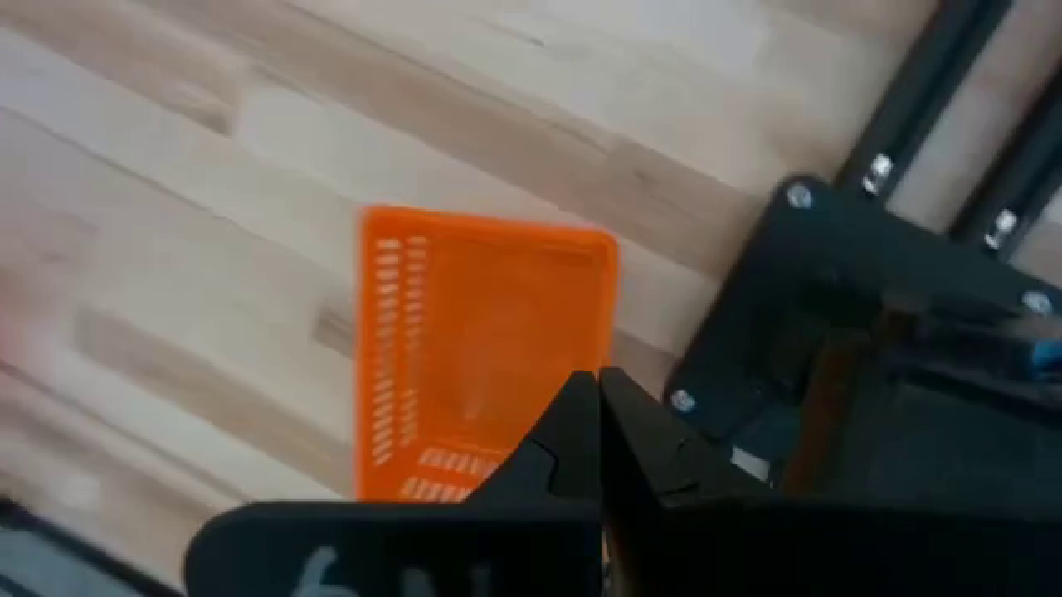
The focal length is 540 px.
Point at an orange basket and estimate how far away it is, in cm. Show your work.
Pixel: (485, 305)
Endpoints: (357, 352), (602, 364)
Span in pixels = sqrt((602 - 357)^2 + (364 - 352)^2) = 245 px
Actual span: about 12.0 cm
Depth = focal length * actual span / span in pixels = 540 * 12.0 / 245 = 26.4 cm
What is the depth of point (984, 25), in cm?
20.7
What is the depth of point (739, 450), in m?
0.257
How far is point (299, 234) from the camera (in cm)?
30.2
